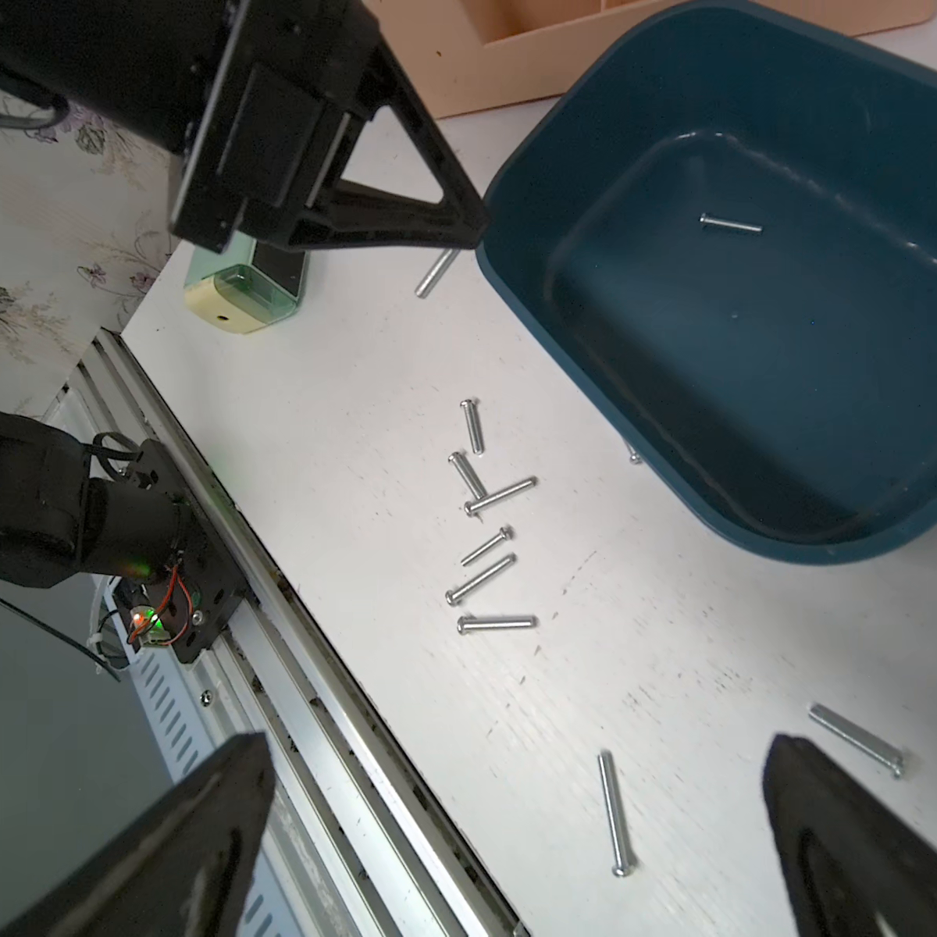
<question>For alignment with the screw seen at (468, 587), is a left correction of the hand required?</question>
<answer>yes</answer>
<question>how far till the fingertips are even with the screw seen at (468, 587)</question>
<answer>about 0.170 m</answer>
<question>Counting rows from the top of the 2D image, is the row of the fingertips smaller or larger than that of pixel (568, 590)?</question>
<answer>larger</answer>
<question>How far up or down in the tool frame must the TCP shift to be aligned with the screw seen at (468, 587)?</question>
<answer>0.099 m down</answer>
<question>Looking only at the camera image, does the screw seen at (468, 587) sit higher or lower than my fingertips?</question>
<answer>higher</answer>
